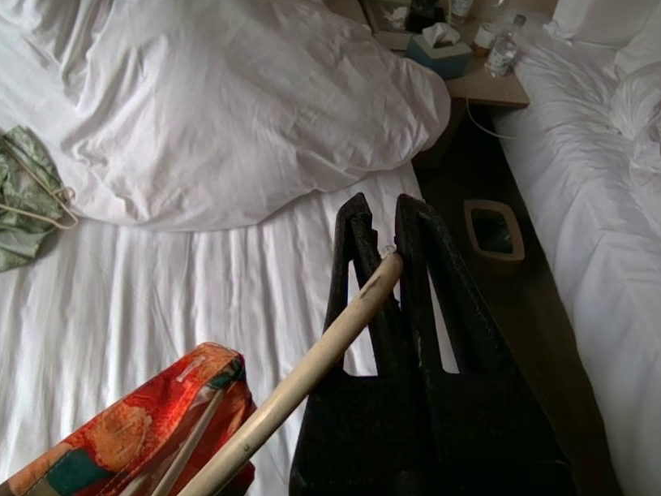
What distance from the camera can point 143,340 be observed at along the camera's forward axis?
0.815 metres

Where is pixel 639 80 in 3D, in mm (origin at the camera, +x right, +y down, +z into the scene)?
(831, -450, 1371)

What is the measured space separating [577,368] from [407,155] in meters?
0.935

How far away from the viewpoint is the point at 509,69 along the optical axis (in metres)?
1.600

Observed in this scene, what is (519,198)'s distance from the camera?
166.9cm

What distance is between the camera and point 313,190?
1.054 meters

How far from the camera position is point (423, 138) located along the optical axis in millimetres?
1074

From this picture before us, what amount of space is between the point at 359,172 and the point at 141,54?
440 millimetres

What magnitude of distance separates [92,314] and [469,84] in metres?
1.207

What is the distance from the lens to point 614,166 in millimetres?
1303

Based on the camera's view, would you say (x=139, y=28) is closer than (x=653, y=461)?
Yes

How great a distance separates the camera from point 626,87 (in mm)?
1399

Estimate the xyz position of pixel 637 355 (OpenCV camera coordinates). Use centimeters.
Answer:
(65.4, 22.8, 110.5)

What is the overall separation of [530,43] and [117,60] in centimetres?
129.6

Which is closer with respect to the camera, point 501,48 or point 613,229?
point 613,229

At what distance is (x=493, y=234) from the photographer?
151.2 centimetres

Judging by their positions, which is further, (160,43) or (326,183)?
(326,183)
